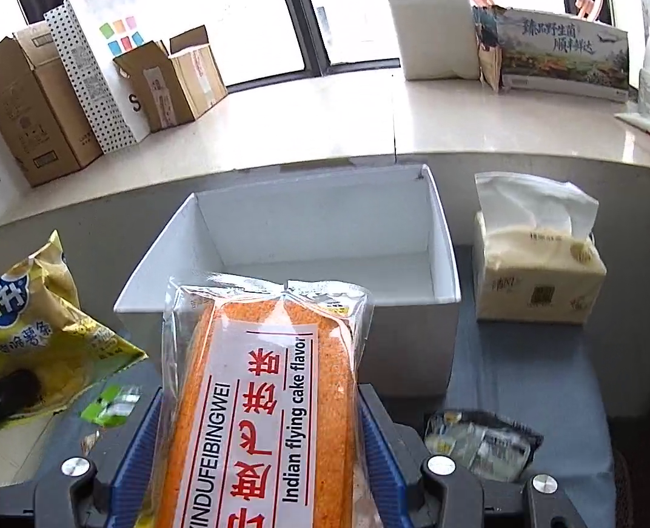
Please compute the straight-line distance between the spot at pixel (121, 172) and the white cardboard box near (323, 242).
15.9 inches
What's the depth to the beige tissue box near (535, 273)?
12.2 inches
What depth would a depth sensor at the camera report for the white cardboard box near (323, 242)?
18.1 inches
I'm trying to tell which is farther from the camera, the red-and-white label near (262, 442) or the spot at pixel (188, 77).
the spot at pixel (188, 77)
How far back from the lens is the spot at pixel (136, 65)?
25.8 inches
